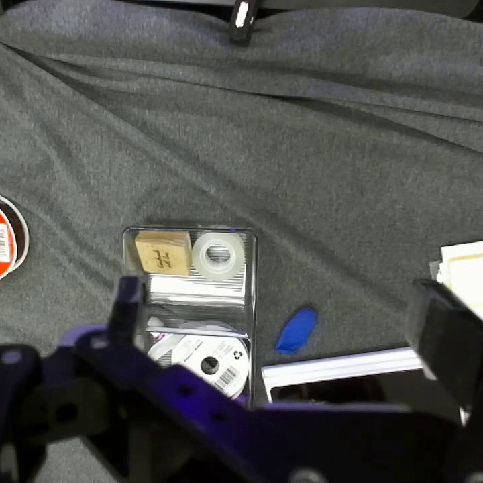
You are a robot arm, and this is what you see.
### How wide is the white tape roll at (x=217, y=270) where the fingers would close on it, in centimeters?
5.3 cm

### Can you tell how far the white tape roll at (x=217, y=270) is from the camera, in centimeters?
51.1 cm

